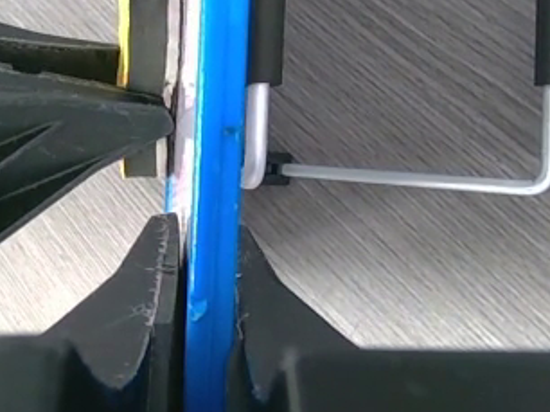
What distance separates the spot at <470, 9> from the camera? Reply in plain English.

The depth of the spot at <470, 9> is 0.243 meters.

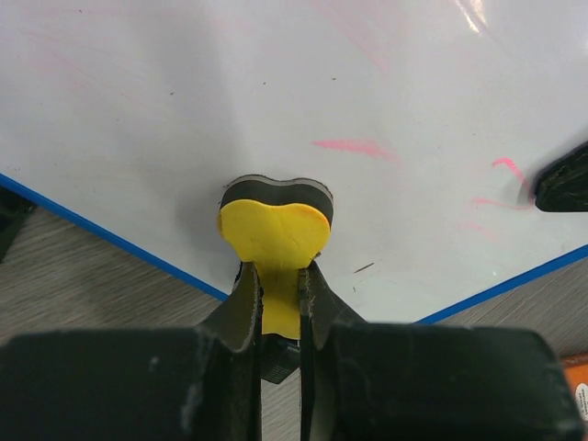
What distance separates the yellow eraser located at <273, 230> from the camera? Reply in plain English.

The depth of the yellow eraser located at <273, 230> is 0.119 meters.

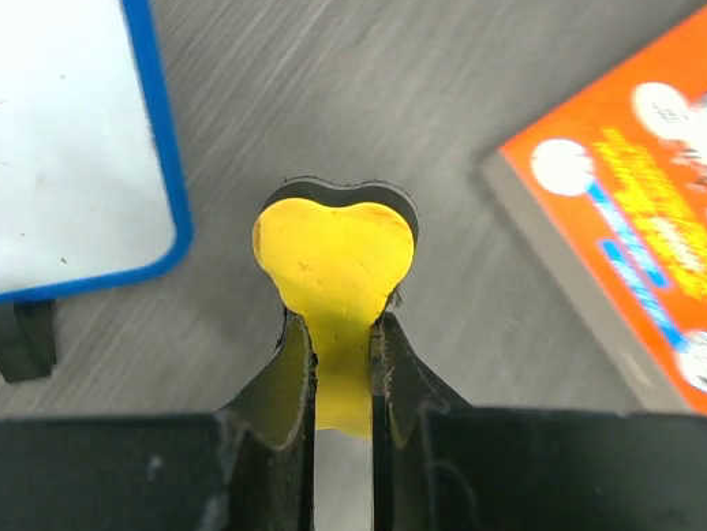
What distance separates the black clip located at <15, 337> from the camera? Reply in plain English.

The depth of the black clip located at <15, 337> is 0.166 meters.

